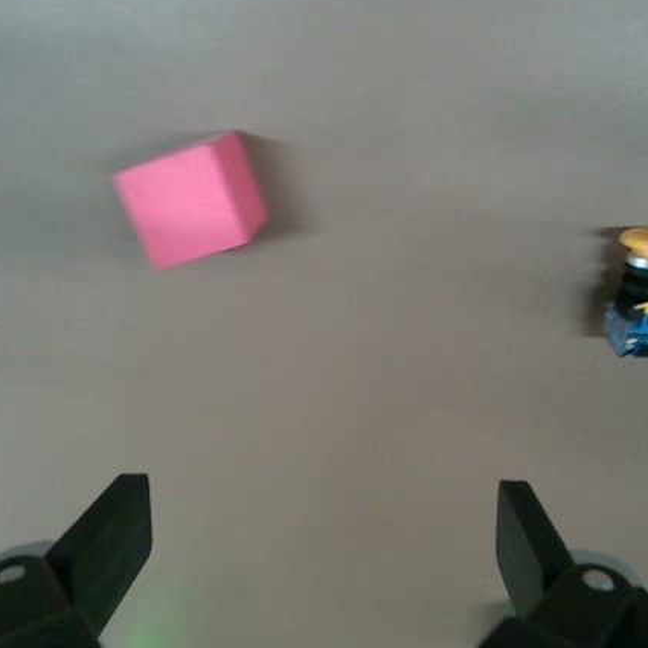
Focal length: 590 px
- How much more must the gripper move forward for its fingers to be level with the red cube located at (191, 197) in inches?
- approx. 6.9 inches
- What's the left-right separation from the fingertips to the red cube located at (191, 197) in inches?
- left by 3.3 inches
- How far is the red cube located at (191, 197) from the tool's pointing line, up or down, in the wrist camera image in inches?
- up by 3.9 inches
